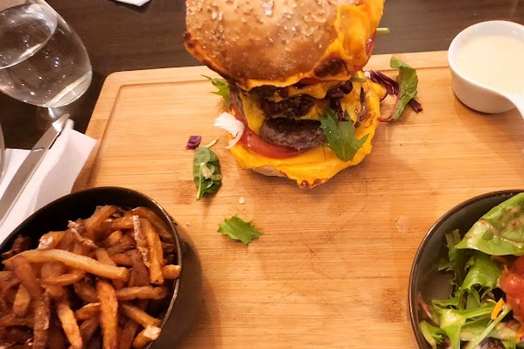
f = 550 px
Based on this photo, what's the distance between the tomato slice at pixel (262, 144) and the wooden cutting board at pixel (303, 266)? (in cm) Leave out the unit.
8.3
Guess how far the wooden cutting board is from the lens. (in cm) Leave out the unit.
33.9
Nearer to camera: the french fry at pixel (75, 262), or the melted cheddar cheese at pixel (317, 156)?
french fry
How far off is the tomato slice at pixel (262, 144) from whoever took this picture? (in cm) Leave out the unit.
36.1
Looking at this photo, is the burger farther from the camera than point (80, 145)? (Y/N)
N
